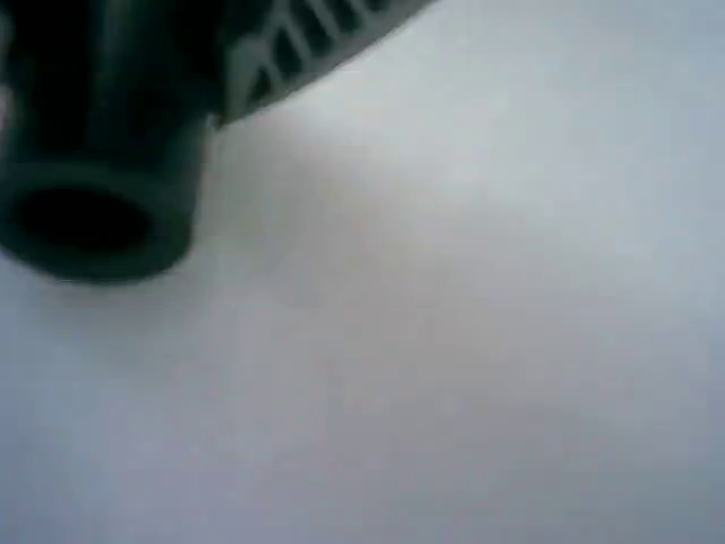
Q: What's the depth of the spot at [718, 124] in this frame? A rough figure will do. Spell it out.
A: Twelve centimetres.
